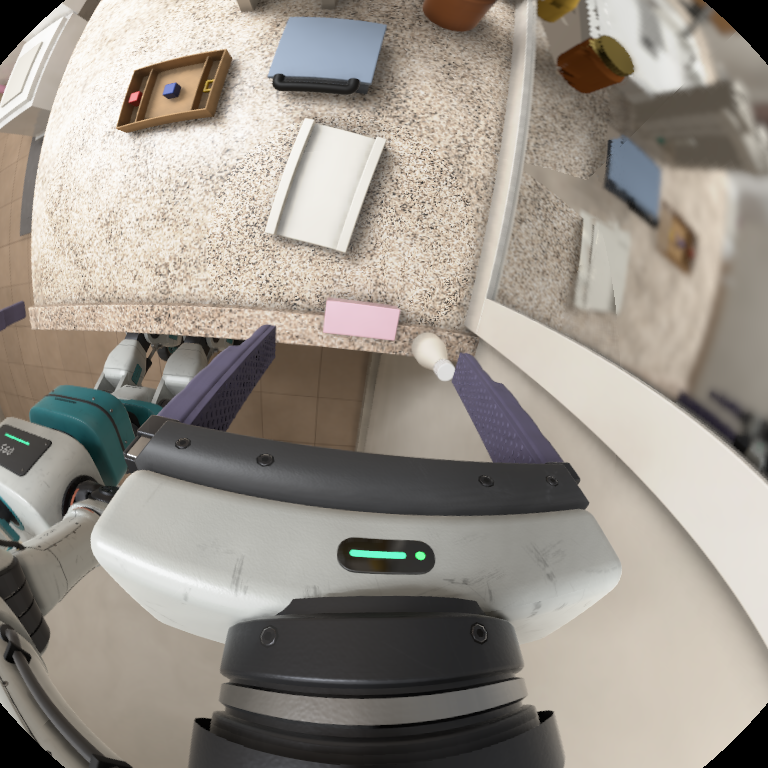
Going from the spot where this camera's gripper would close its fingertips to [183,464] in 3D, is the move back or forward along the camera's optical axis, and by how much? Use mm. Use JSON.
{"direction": "back", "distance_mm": 147}

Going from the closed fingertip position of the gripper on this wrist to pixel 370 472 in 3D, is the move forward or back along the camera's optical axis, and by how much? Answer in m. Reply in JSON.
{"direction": "back", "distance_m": 0.134}

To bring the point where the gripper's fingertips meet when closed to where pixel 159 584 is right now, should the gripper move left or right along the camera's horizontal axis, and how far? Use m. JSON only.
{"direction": "left", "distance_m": 0.030}

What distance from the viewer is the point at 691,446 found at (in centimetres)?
11.8

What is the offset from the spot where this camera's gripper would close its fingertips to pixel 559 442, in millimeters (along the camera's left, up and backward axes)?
(-200, -84, -75)

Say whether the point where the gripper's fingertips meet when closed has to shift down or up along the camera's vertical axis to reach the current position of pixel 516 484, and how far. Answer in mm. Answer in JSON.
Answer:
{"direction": "down", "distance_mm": 49}

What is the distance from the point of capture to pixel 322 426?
1.603 meters

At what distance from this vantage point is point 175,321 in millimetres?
396

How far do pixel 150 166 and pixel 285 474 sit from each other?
556 mm

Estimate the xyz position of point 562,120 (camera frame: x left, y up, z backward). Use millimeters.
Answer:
(-222, 327, -223)

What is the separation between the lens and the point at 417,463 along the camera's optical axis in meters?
0.079

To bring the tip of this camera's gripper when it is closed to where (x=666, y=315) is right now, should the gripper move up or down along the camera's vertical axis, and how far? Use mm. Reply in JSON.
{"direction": "up", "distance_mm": 30}

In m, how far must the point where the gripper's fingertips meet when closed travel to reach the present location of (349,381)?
1.308

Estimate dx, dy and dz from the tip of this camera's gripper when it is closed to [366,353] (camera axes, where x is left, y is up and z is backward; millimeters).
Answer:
(73, 127, -1244)

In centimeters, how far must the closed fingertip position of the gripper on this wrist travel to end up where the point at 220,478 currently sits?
15.5

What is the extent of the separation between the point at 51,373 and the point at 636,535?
2.686 metres

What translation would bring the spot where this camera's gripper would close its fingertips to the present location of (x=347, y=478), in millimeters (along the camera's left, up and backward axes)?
(-3, -44, 137)

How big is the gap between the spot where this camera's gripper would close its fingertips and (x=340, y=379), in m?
1.303

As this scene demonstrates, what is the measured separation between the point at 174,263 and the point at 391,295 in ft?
1.179

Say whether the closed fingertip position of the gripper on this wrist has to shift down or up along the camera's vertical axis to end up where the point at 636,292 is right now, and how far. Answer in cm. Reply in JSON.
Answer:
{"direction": "up", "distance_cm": 5.4}
